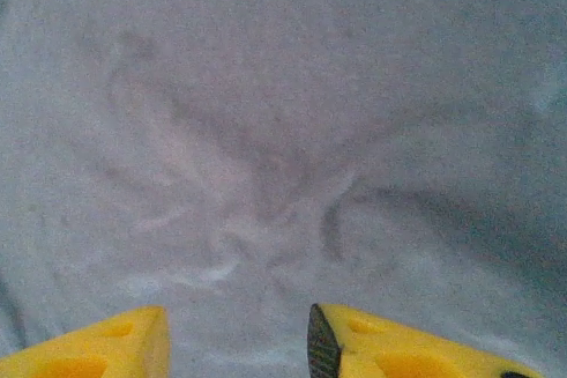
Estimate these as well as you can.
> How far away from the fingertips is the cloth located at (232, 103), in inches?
5.6
